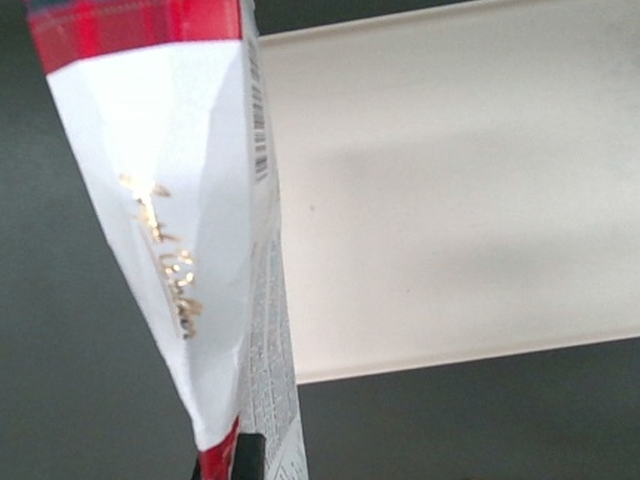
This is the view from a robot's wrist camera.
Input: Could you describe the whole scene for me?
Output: On the left, a mostly white package with red plaid at the top, gold script and a barcode on its side appears close to the camera. To its right is a plain, cream-coloured rectangular object that looks like a tray. Both are seen against a dark grey surface, and a small black piece, probably part of the gripper, shows at the bottom edge.
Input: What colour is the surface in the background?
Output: Dark grey
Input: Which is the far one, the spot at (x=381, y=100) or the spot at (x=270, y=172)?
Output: spot at (x=381, y=100)
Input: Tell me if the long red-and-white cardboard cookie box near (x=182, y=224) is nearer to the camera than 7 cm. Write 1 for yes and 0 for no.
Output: 0
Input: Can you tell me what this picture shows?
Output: A white and red package with shiny gold lettering is held up in front of a pale, shallow tray-like object on a dark grey surface.
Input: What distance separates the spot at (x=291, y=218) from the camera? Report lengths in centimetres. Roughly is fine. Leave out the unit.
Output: 45
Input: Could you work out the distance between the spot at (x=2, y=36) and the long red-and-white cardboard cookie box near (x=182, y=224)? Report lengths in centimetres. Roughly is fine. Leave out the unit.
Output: 42
